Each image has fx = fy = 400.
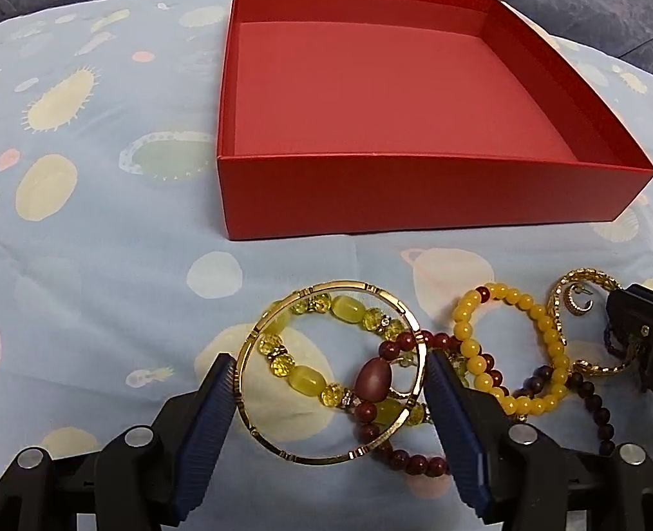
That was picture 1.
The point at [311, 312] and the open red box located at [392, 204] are 5.8 centimetres apart.
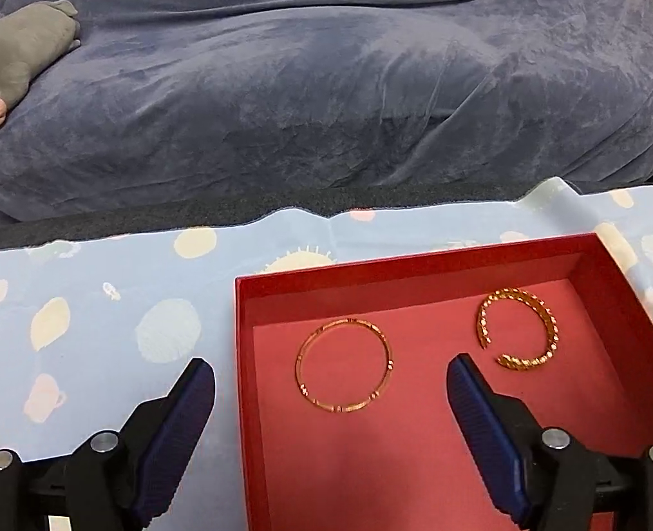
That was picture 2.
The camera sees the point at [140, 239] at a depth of 29.8 centimetres.
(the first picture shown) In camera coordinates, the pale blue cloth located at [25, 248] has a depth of 16.1 centimetres.
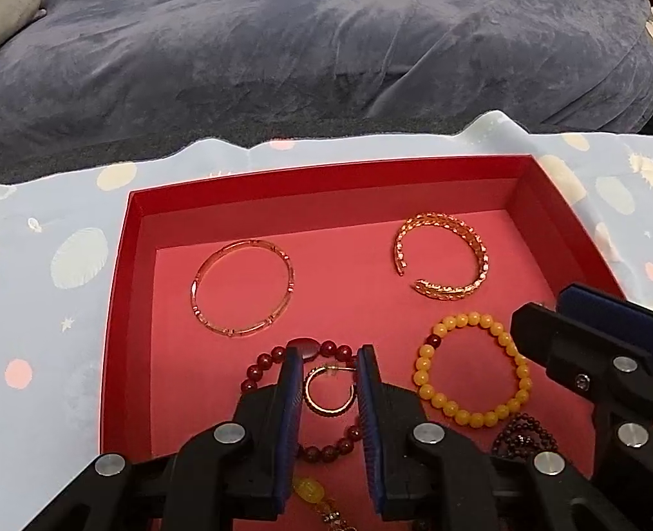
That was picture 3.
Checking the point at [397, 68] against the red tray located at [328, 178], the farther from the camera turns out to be the point at [397, 68].
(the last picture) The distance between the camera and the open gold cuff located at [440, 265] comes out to 22.8 centimetres.
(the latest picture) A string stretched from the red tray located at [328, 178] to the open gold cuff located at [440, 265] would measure 8.3 centimetres.
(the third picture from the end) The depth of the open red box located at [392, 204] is 16.9 centimetres.
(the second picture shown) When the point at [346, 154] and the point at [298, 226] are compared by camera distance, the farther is the point at [346, 154].
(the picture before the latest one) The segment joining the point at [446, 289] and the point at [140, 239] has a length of 23.6 centimetres.
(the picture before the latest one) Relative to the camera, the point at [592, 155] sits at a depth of 78.5 centimetres.
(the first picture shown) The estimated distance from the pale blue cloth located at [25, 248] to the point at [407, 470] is 20.4 centimetres.
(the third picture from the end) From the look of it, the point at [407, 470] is 12.9 centimetres from the camera.
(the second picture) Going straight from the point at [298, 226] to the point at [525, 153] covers 70.5 centimetres.
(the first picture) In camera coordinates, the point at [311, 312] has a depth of 16.2 centimetres.
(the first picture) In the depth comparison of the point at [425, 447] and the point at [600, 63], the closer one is the point at [425, 447].
